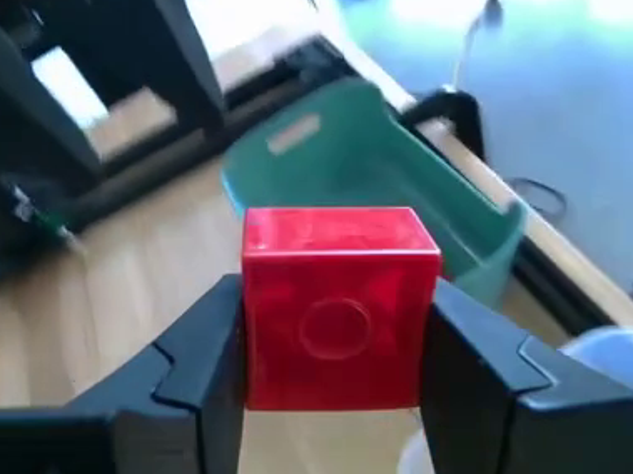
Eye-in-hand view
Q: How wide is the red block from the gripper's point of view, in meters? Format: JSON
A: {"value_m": 0.030}
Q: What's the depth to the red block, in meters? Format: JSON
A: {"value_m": 0.086}
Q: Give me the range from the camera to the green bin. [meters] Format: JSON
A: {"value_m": 0.466}
